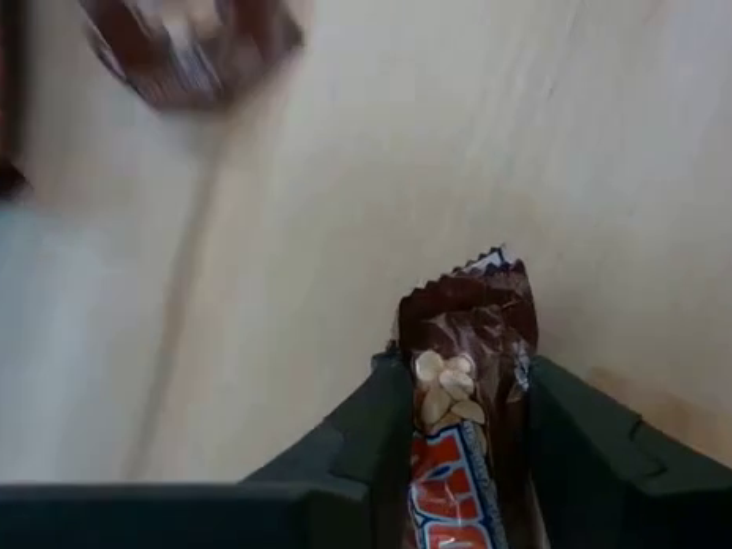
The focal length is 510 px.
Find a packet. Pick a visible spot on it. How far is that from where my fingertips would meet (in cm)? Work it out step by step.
Where the fingertips would meet: at (466, 378), depth ≈ 11.0 cm
Packet: at (188, 49), depth ≈ 11.6 cm
Forward = object depth - fingertip depth = 11.6 - 11.0 = 0.6 cm
Right of the fingertips ≈ -6.3 cm
Down from the fingertips ≈ -7.4 cm
Distance = √(forward² + right² + down²) = √(0.6² + (-6.3)² + (-7.4)²) = 9.7 cm
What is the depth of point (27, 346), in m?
0.14
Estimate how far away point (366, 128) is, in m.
0.12
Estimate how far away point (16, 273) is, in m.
0.14
